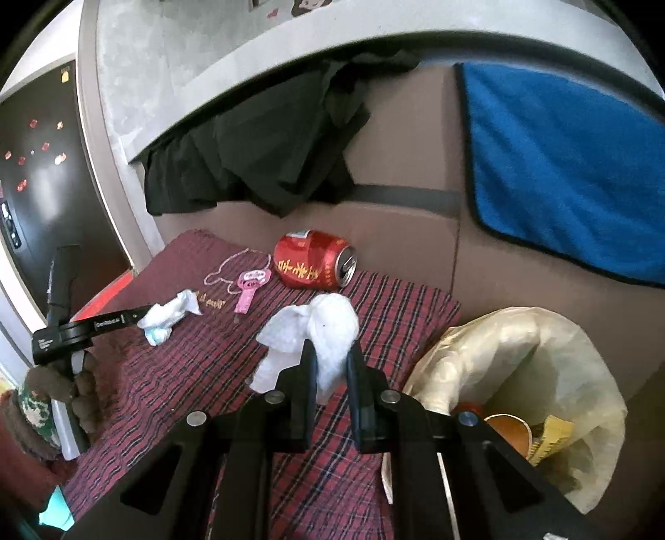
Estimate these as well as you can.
closer one (the surface at (422, 315), the surface at (316, 204)): the surface at (422, 315)
the surface at (248, 134) distance from viewpoint: 27 cm
open yellowish trash bag (x, y): (519, 344)
camera depth of the red drink can: 31 cm
black garment (x, y): (257, 153)
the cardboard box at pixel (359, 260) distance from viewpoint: no cardboard box visible
